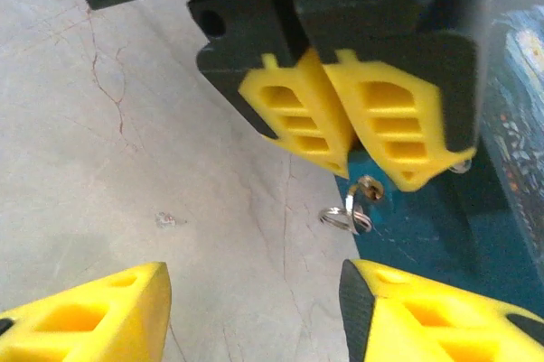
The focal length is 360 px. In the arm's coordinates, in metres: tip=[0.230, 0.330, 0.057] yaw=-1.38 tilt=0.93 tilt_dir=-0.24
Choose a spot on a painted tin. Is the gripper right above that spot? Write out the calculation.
Painted tin: at (517, 91)
Going straight down, the gripper lands at: (195, 280)
Offset right in the image: about 0.092 m
Offset up in the image: about 0.064 m
Image right, in the arm's axes = (cos(yaw), sin(yaw)) = (cos(-1.38), sin(-1.38)) = (0.190, -0.982)
Image up, in the arm's axes = (-sin(yaw), cos(yaw)) = (0.982, 0.190)
Move = offset right * image right + offset up * image up = 0.092 * (0.190, -0.982) + 0.064 * (0.982, 0.190) = (0.080, -0.078) m
New position = tip + move = (0.230, 0.330) + (0.080, -0.078) = (0.310, 0.252) m
Distance to move = sqrt(0.080^2 + (-0.078)^2) = 0.112 m
Lined up (within 0.02 m)? 0.112 >= 0.02, so no
